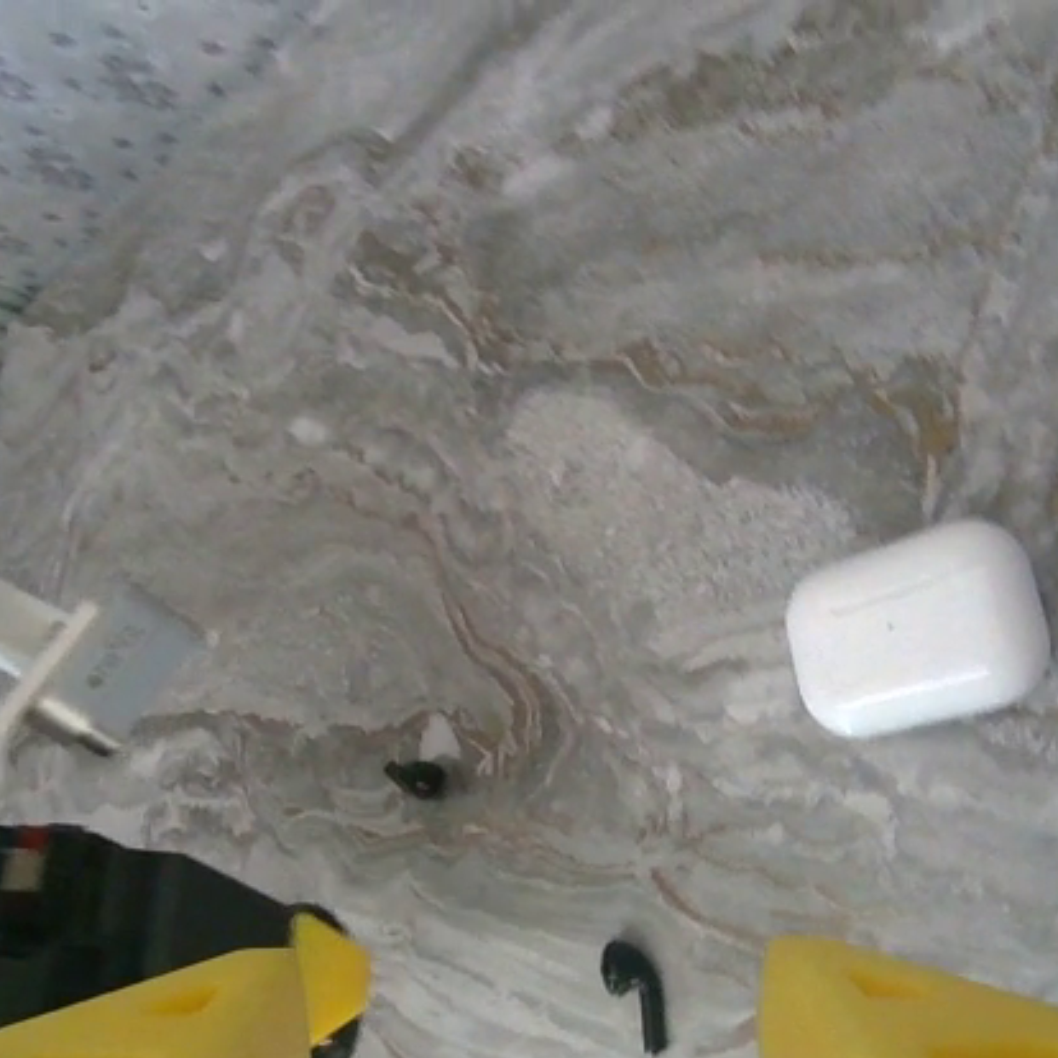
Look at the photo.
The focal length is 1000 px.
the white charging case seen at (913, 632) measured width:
5.8 cm
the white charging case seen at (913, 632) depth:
23.1 cm
